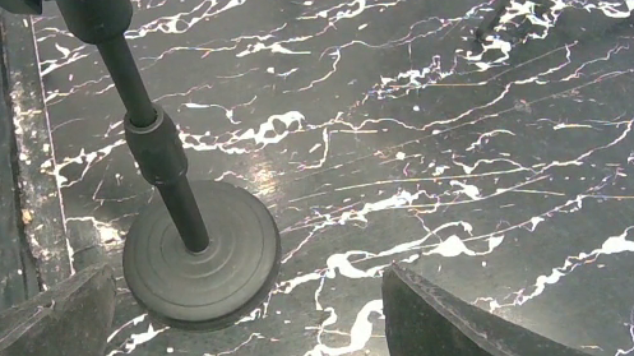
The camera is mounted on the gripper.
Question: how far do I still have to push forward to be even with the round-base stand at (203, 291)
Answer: I'd say 9.0 centimeters.

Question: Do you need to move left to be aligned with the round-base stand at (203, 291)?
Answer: yes

